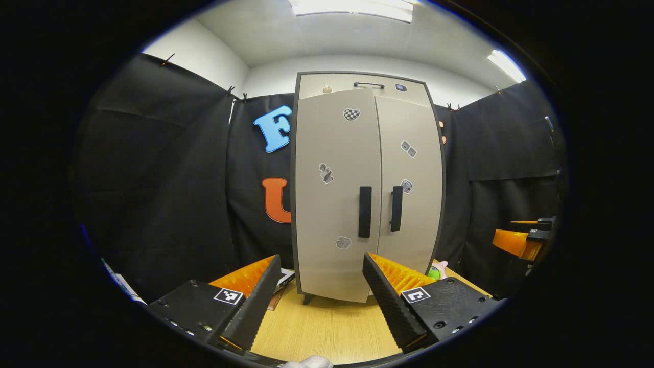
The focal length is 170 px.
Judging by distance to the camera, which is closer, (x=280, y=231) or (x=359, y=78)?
(x=359, y=78)

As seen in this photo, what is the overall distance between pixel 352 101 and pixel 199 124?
841mm

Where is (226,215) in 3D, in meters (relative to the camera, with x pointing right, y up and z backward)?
(-0.637, -0.211, -0.884)

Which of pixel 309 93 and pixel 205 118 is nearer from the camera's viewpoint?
pixel 309 93

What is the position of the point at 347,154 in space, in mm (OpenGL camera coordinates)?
(55, 96, -417)

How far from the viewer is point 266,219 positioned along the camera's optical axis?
3.192 ft

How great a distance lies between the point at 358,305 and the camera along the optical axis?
495mm

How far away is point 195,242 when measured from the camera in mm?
623

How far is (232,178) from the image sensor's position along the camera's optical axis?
0.95m

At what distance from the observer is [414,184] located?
424 mm

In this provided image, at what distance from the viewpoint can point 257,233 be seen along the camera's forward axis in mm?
968

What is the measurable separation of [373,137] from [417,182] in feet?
0.65

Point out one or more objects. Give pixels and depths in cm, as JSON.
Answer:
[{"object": "shoe cabinet", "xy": [365, 194], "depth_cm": 39.7}]

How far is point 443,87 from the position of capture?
1208mm

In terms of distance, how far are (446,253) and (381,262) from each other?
1.38 m

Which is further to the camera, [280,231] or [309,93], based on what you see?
[280,231]

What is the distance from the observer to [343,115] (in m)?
0.41

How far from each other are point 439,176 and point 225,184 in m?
1.15
